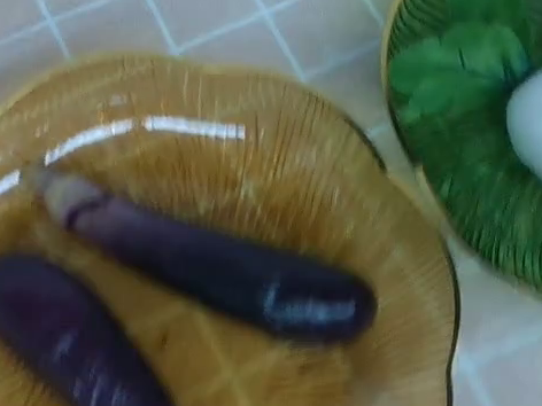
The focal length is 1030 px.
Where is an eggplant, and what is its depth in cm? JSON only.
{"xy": [269, 287], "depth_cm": 41.4}
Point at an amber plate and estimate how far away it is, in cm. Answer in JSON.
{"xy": [213, 141], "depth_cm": 46.6}
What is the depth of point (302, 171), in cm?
46.2
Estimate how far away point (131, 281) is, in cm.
46.4
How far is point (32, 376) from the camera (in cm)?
45.1
